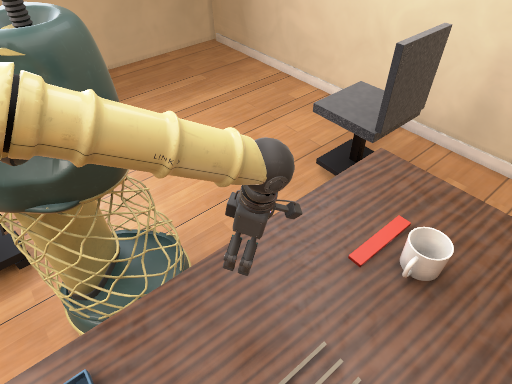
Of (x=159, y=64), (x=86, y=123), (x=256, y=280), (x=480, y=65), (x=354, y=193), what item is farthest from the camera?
(x=159, y=64)

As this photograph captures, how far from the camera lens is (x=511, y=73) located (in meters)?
2.00

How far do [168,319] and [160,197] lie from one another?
4.913ft

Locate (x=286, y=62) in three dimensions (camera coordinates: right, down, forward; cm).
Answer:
(30.6, -129.9, 345.0)

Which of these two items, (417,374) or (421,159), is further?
(421,159)

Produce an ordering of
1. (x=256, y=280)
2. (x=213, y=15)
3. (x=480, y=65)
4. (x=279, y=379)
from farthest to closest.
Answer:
(x=213, y=15) > (x=480, y=65) > (x=256, y=280) > (x=279, y=379)

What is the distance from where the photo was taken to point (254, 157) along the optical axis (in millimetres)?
473

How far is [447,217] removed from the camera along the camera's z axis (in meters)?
0.98

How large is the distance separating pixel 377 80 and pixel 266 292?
2398 millimetres

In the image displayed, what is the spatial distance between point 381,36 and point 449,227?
2.04m

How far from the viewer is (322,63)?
10.131ft

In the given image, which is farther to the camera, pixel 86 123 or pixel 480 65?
pixel 480 65

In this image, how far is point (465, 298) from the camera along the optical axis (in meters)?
0.80

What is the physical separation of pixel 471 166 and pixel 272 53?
7.133 ft

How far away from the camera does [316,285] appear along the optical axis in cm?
83.4

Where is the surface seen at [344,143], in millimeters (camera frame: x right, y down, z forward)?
(624, -342, 2426)

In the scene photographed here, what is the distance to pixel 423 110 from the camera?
2532 millimetres

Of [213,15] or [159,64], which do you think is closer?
[159,64]

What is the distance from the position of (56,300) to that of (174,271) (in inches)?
27.89

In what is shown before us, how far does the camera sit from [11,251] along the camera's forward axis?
1.78m

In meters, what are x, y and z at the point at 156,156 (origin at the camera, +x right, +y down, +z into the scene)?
(-0.114, -0.041, 0.394)

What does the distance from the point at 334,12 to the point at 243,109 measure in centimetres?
105.7

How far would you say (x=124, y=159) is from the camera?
38.0cm
